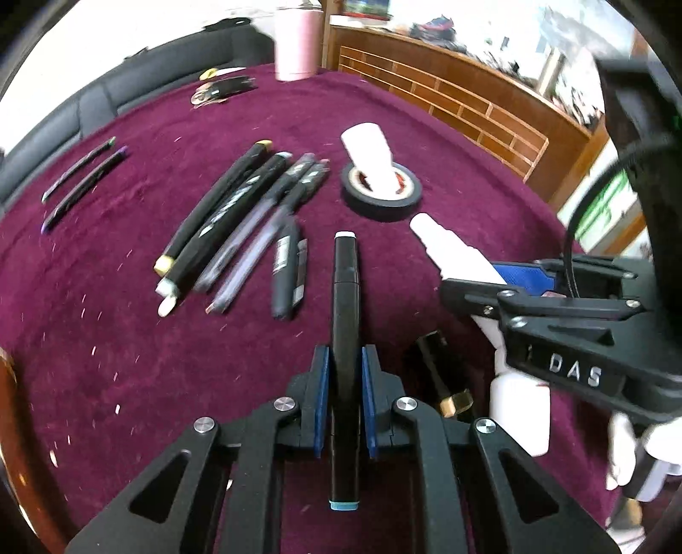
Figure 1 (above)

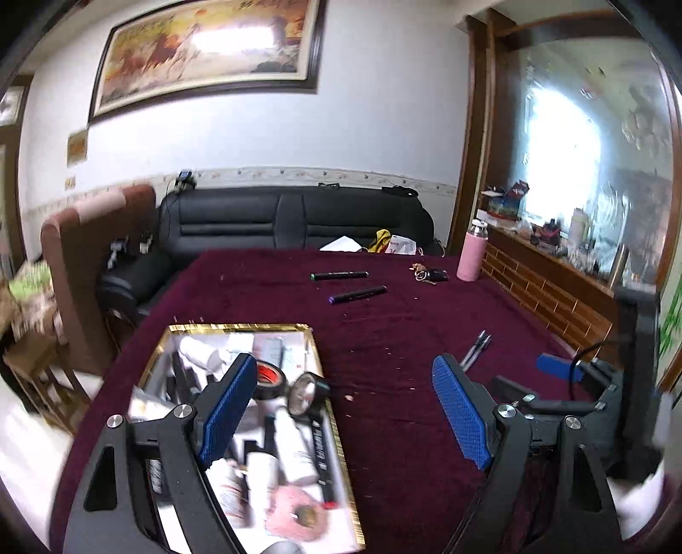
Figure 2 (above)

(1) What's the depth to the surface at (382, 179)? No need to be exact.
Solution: 68 inches
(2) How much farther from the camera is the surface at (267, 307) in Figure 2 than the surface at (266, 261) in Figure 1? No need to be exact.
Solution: 13 inches
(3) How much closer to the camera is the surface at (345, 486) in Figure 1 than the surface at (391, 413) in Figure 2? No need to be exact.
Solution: 8 inches
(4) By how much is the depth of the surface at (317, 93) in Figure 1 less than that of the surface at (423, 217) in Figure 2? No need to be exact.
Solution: 54 inches
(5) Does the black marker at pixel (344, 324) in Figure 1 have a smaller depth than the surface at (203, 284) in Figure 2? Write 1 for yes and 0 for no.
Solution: 1
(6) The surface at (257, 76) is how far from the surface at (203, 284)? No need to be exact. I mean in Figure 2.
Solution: 61 inches
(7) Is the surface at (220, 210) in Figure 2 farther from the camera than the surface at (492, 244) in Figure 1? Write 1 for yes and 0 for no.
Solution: 1
